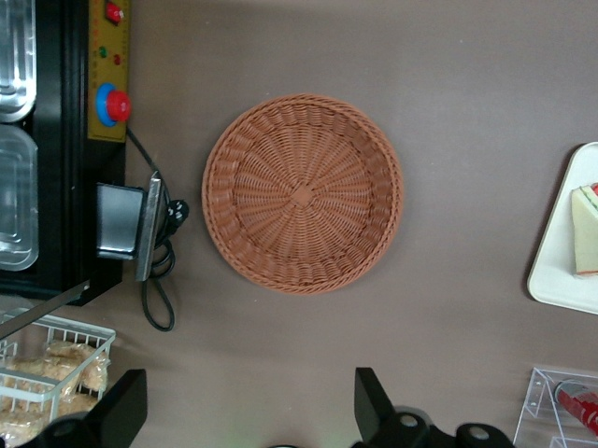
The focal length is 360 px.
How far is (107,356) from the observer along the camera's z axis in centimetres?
60.2

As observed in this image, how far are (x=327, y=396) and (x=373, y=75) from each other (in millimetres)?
540

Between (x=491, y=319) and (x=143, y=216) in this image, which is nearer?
(x=143, y=216)

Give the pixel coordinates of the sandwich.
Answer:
[586, 229]

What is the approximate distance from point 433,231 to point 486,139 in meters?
0.16

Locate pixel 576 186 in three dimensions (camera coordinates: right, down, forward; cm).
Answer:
(43.0, -6.7, 56.4)

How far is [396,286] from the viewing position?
1.972ft

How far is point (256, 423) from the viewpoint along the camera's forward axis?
2.134ft

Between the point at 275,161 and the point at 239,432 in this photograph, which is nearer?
the point at 275,161

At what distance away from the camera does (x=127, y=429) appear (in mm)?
123

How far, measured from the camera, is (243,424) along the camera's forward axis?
25.62 inches

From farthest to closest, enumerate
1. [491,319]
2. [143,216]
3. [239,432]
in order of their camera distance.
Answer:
[239,432] → [491,319] → [143,216]

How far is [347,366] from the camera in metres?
0.63

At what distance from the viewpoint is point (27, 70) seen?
0.45m

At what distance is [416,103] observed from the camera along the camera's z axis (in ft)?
1.80

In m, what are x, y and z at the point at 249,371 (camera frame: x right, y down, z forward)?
(-0.092, 0.249, 0.633)

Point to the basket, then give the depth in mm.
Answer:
[304, 192], 559 mm

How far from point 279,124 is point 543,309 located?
0.53m

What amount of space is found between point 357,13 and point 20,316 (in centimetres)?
57.7
